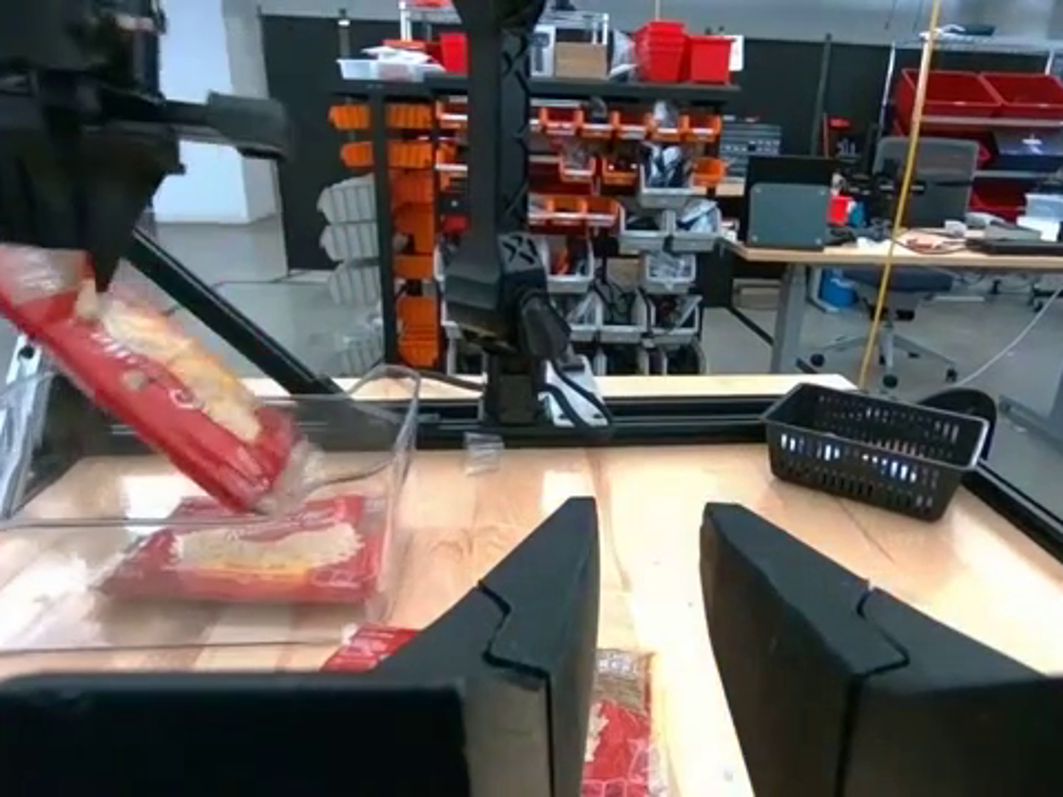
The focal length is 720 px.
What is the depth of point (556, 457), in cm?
61.3
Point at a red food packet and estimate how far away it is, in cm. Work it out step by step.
Position in the image: (138, 364)
Edges: (109, 410), (176, 327)
Apparent span = sqrt((176 - 109)^2 + (410 - 327)^2) = 107 px
Real span ≈ 5.6 cm
Depth = focal length * real span / apparent span = 720 * 5.6 / 107 = 37.7 cm
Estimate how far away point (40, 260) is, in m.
0.338
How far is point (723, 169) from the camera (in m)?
2.207
